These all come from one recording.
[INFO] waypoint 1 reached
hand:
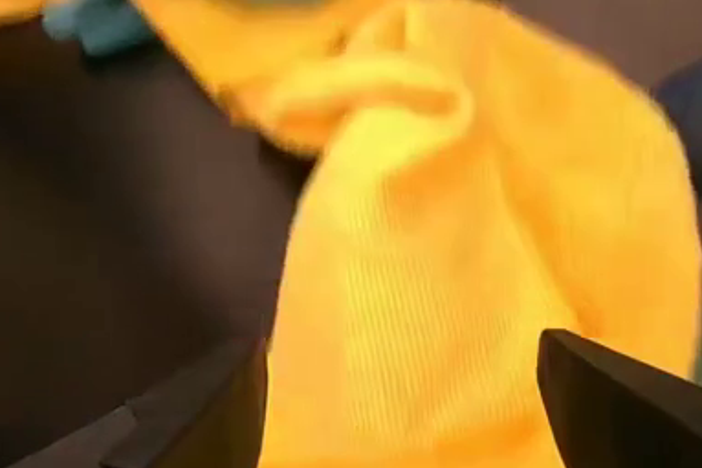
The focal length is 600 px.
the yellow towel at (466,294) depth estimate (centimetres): 17.9
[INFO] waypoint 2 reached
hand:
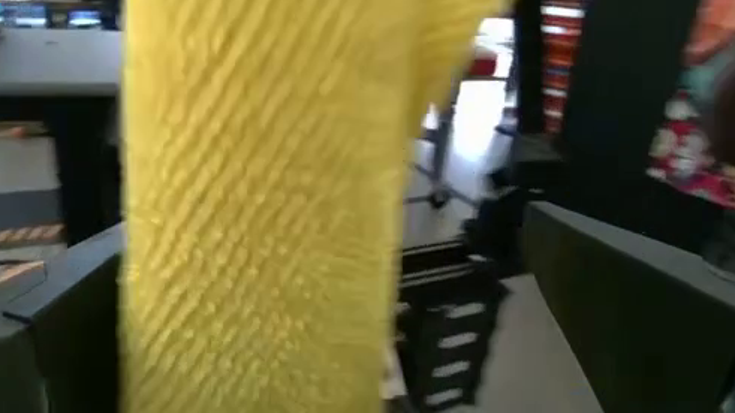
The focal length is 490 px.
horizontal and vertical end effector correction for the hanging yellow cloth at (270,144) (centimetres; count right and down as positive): (-1.5, -3.5)
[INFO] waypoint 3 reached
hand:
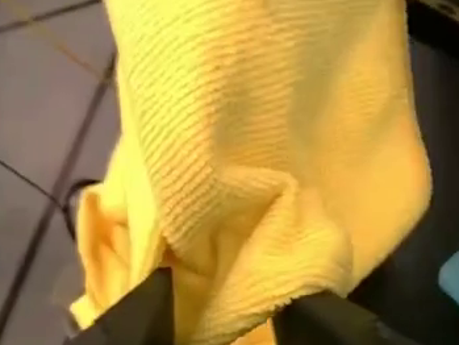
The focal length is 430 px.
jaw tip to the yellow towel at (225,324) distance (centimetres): 1.1
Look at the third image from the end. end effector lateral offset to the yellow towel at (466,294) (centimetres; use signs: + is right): +2.4
